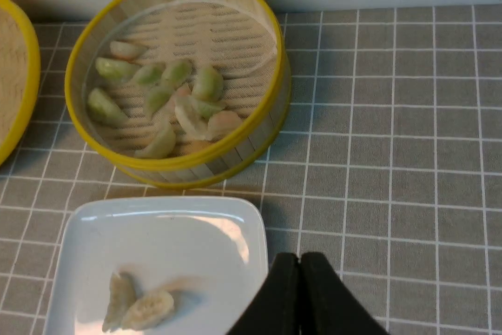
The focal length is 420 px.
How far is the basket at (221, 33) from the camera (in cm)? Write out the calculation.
True span: about 26.3 cm
Opposite edges: (65, 94), (290, 94)
Span in the image = 290 - 65 = 225 px
Distance = focal length * true span / span in the image = 420 * 26.3 / 225 = 49.1 cm
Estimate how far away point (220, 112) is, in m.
0.49
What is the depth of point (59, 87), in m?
0.59
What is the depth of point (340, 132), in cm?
50.2
